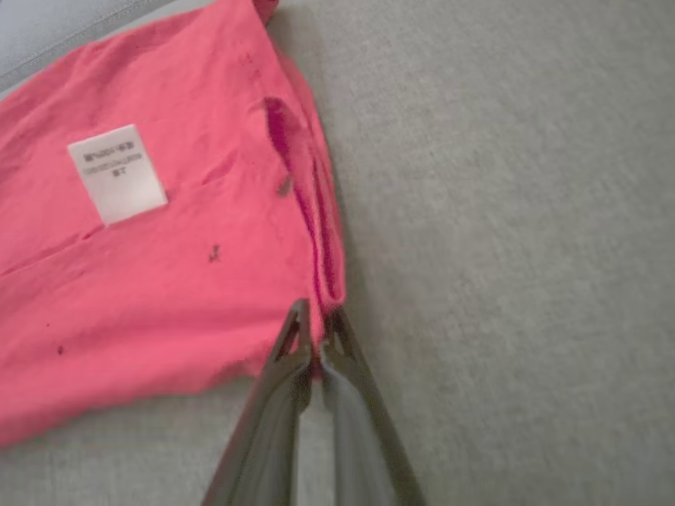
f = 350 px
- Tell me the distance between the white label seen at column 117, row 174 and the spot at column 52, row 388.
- 8.5 centimeters.
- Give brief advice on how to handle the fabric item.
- Pinch an edge and lift gently.
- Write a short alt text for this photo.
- A gripper holds the corner of a folded pinkish-red cloth lying on a grey fabric surface.
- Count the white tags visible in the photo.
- There is one white tag.
